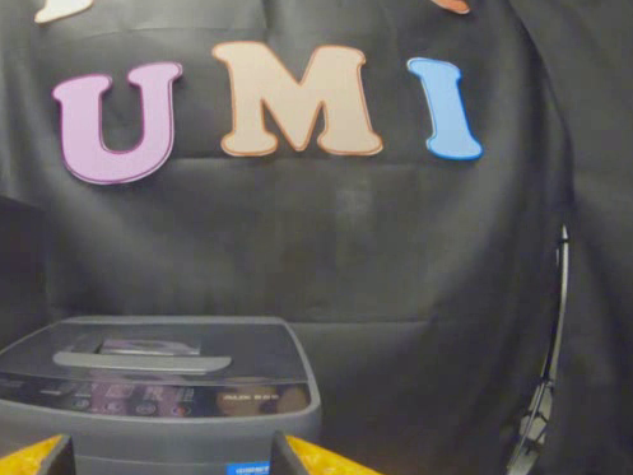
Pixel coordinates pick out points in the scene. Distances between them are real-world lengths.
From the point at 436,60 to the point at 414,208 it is 44.4cm.
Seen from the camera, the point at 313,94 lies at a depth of 82.8cm.
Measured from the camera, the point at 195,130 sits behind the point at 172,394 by 44.6cm.
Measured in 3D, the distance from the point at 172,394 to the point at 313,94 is 71.6cm.
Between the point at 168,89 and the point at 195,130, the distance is 12.4cm.
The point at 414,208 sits 85.7cm from the camera.
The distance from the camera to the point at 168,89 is 77.6cm.
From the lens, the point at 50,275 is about 71.3cm away.
